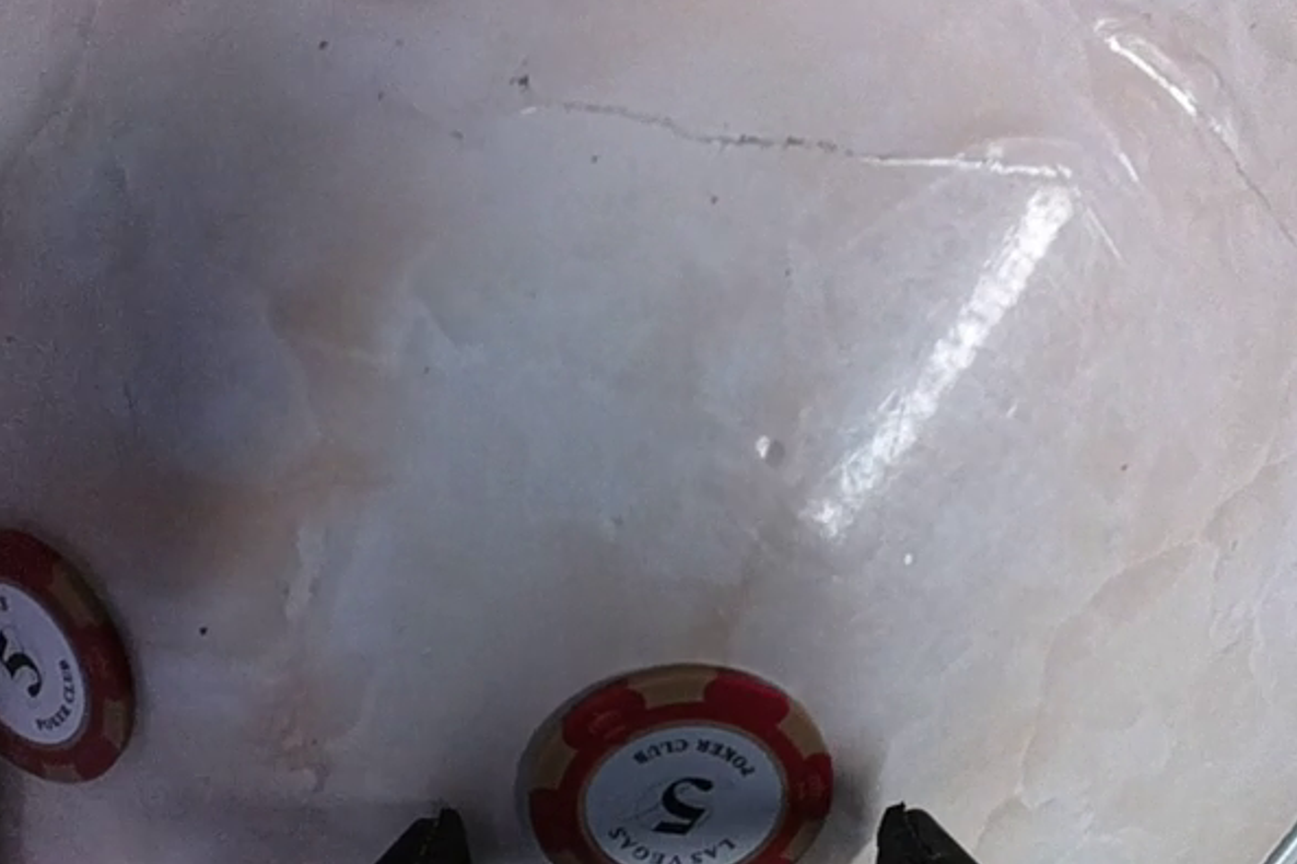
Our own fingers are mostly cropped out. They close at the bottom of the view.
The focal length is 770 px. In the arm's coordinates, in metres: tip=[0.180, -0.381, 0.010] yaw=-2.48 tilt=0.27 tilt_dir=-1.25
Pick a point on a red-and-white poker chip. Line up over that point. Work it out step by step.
Red-and-white poker chip: at (681, 786)
Spot straight below the gripper: (667, 841)
Gap right in the image ≈ 0.001 m
Gap up in the image ≈ 0.009 m
Image right, in the arm's axes = (cos(yaw), sin(yaw)) = (cos(-2.48), sin(-2.48)) = (-0.789, -0.614)
Image up, in the arm's axes = (-sin(yaw), cos(yaw)) = (0.614, -0.789)
Move = gap right × image right + gap up × image up = 0.001 × (-0.789, -0.614) + 0.009 × (0.614, -0.789) = (0.005, -0.008) m
Goal = tip + move = (0.180, -0.381) + (0.005, -0.008) = (0.185, -0.389) m
Length of the move = √(0.005² + (-0.008)²) = 0.009 m
Lined up to begin with (within 0.02 m)? 0.009 < 0.02, so yes
